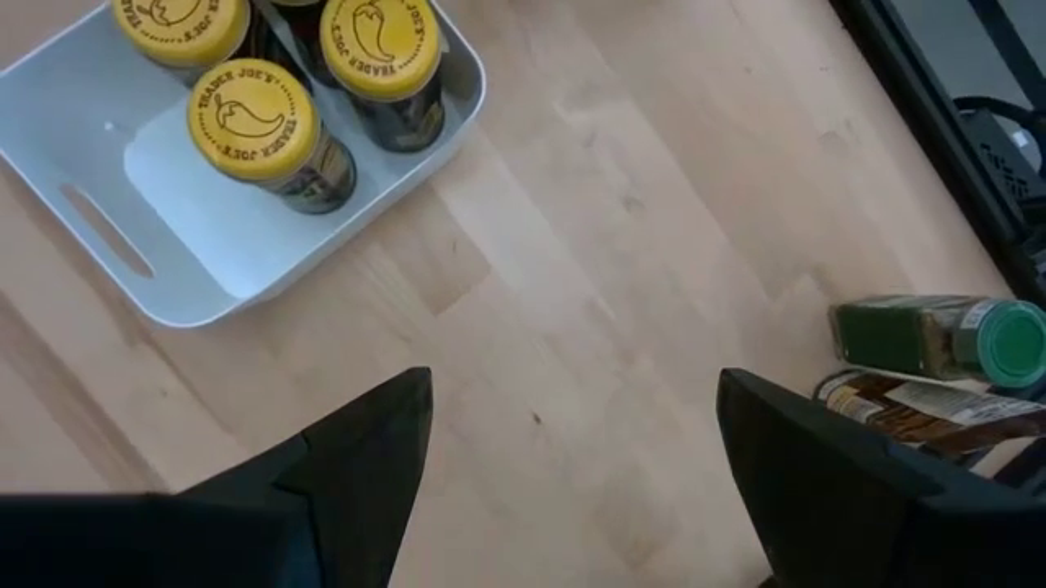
The camera is separated from the green-lidded jar seen at [942, 337] by 0.284 m.
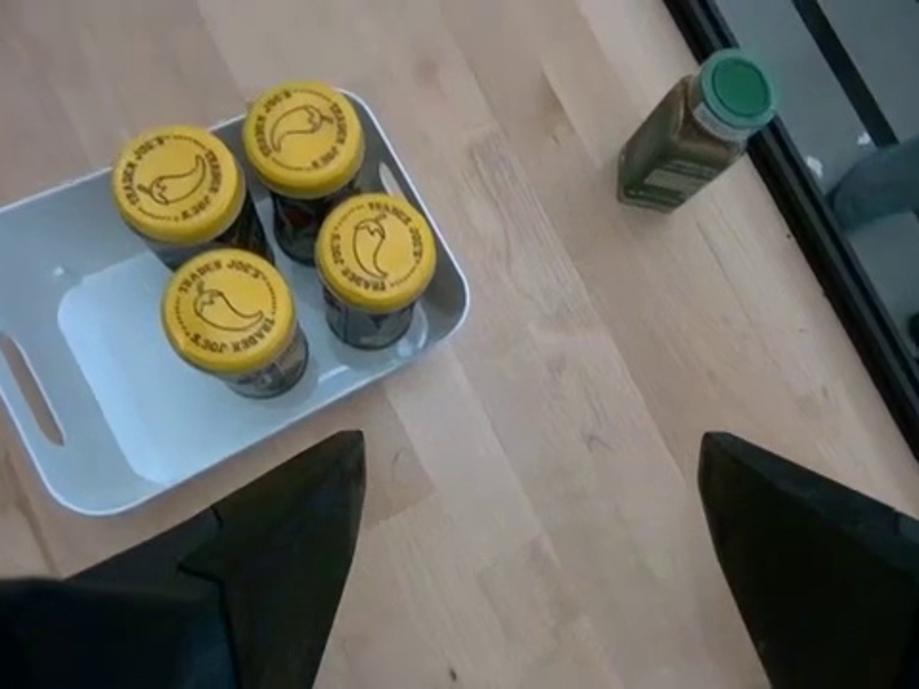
The camera is separated from the yellow-lidded spice jar seen at [234, 333] by 0.237 m.
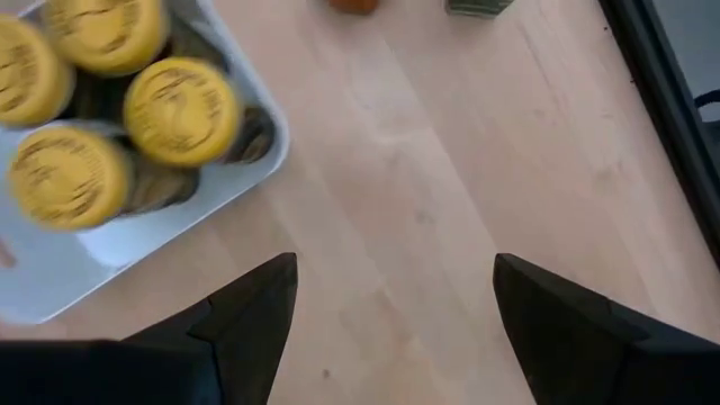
The camera is separated from the yellow lid seen at [183, 105] by 0.165 m.
